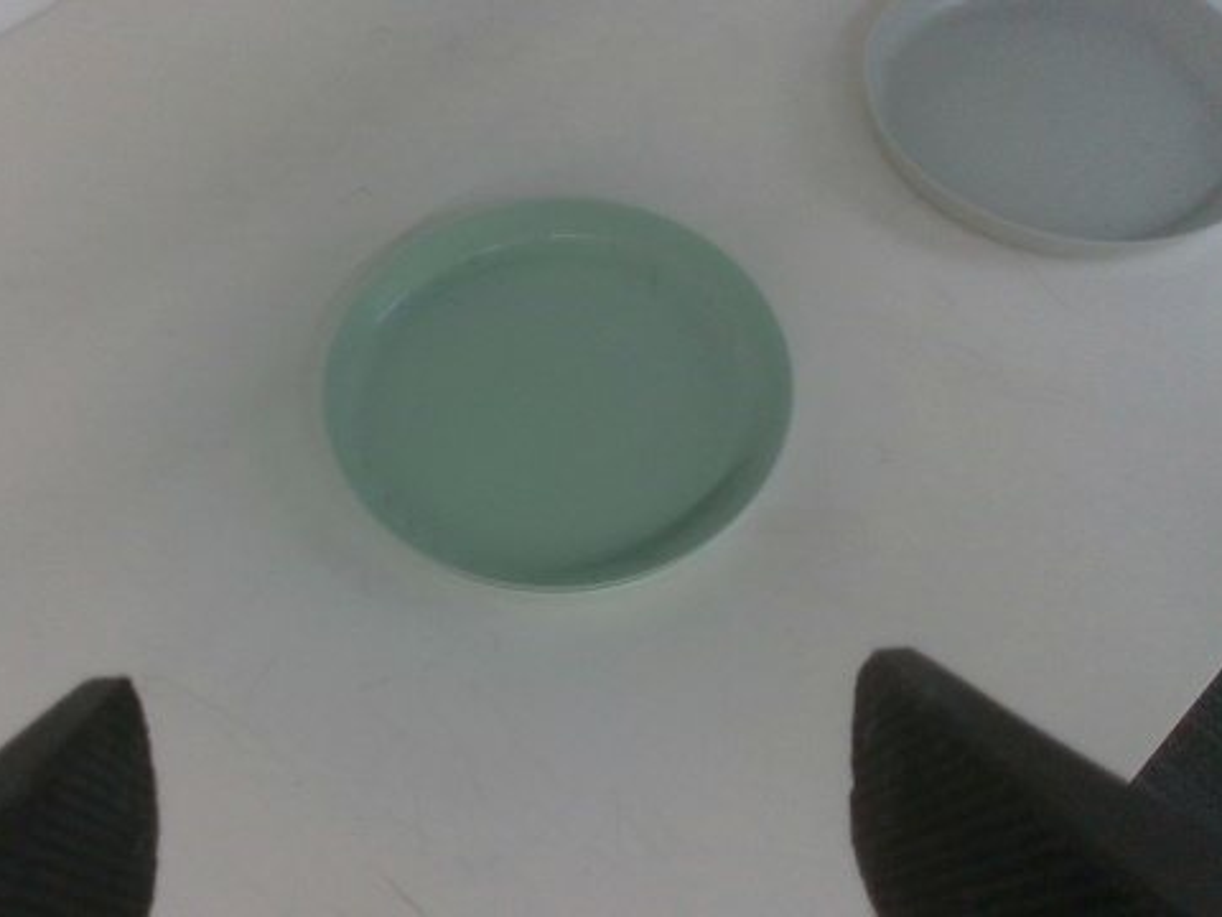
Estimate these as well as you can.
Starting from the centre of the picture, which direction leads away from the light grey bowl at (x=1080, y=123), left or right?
Left

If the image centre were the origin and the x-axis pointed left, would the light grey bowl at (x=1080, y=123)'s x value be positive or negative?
Negative

